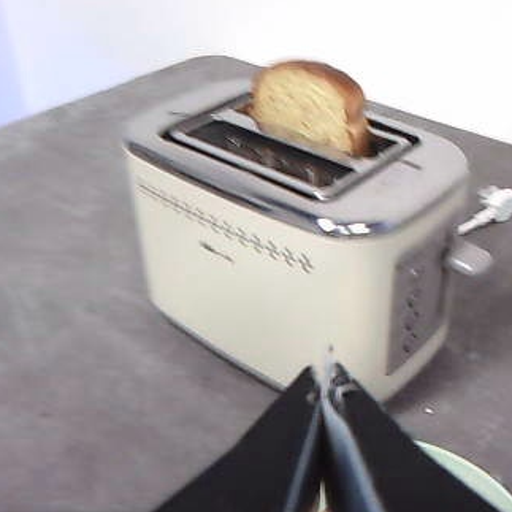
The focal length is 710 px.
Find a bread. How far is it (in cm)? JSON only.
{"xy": [306, 102], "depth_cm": 50.7}
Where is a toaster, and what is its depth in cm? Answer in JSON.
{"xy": [289, 252], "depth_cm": 45.1}
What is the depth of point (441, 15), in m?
0.878
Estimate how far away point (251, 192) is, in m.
0.456
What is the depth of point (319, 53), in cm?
102.0
